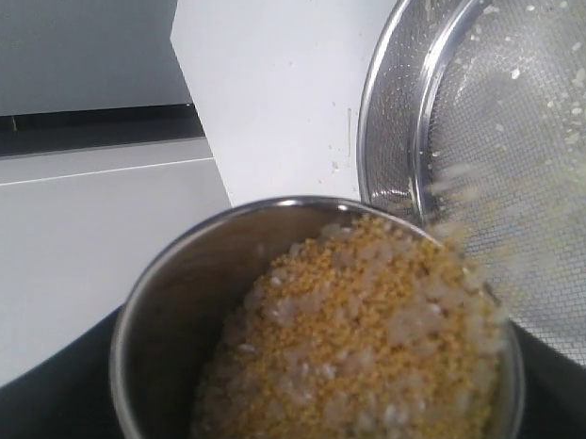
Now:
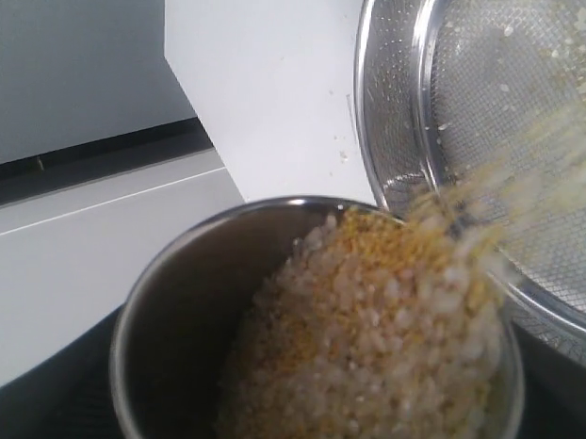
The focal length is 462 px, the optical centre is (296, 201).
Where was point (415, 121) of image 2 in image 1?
[411, 145]
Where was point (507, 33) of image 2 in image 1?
[510, 78]
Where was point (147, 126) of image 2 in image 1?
[140, 105]
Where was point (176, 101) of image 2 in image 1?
[174, 86]
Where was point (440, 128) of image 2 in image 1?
[433, 155]
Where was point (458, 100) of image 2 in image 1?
[454, 131]
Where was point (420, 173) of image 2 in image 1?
[407, 193]
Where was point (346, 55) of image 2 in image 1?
[354, 70]
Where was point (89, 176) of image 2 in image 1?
[73, 144]
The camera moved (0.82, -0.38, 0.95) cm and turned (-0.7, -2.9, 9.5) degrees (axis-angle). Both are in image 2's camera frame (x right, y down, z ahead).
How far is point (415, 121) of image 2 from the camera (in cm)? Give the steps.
Match in image 1: (411, 145)
Lens distortion: small
Corrected for the turn = (411, 145) rotated by (0.7, 2.9, -9.5) degrees = (425, 118)
Disparity in x = 425 - 415 = 10 px
Pixels from centre = 425 - 296 = 129 px
Depth = (focal length · move right - pixels from centre · move ahead) / disparity = (462 · 0.82 - 129 · 0.95) / 10 = (378.84 - 122.55) / 10 = 256.29 / 10 = 25.6 cm
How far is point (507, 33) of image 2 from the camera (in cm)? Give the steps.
Match in image 1: (510, 78)
Lens distortion: small
Corrected for the turn = (510, 78) rotated by (0.7, 2.9, -9.5) degrees = (515, 32)
Disparity in x = 515 - 507 = 8 px, too small to triangulate
Estimated depth ≈ 20.1 cm
